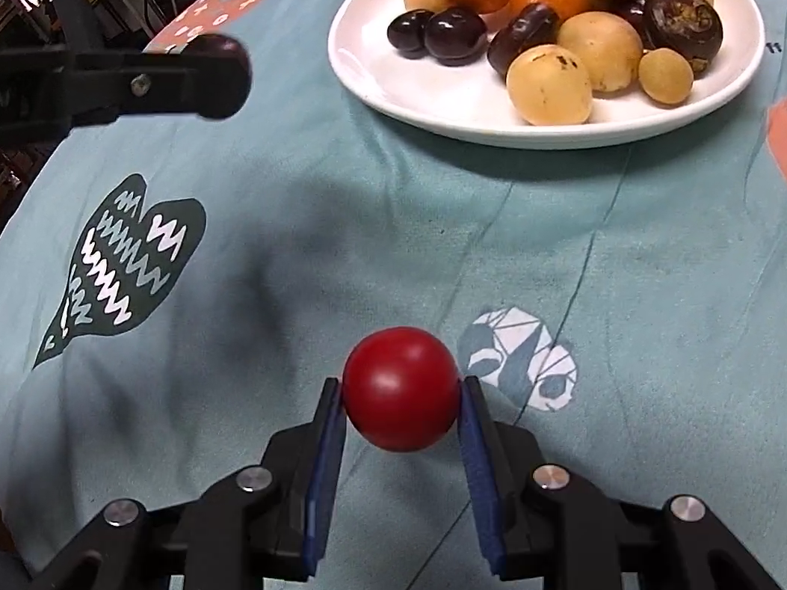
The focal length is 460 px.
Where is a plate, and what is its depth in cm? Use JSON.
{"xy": [462, 102], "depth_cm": 21.9}
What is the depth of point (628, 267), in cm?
16.0
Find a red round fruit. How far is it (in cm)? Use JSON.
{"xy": [400, 382], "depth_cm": 10.9}
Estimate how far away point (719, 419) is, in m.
0.12
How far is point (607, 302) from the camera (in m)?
0.16
